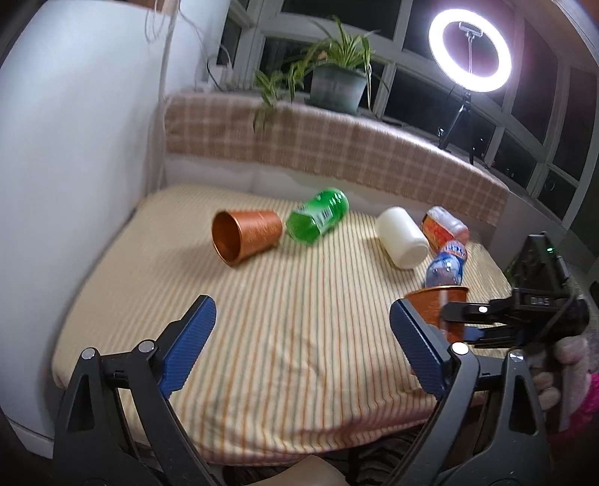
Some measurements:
In standard image coordinates, is the x value of the white jar at (x=403, y=237) less than half the image width?

No

With pixel columns counted from the left edge, is the centre column minus the blue-labelled bottle at (x=447, y=264)'s column negative or positive?

Negative

A scanner reads this picture one horizontal line at a time, beginning with the top line. Which of the orange bottle at (x=446, y=228) or the potted plant at (x=337, y=86) does it reach first?

The potted plant

